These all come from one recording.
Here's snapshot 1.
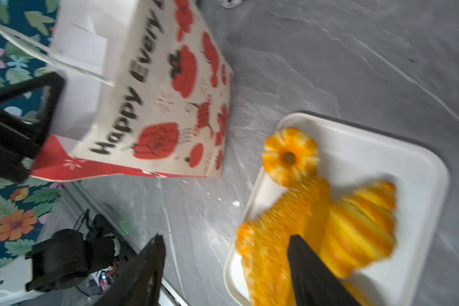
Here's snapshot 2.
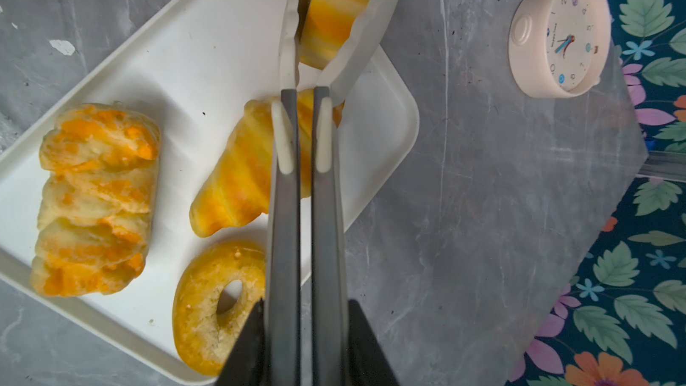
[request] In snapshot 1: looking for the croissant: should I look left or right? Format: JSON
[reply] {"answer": "right"}
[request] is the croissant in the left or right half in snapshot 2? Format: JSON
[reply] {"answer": "left"}
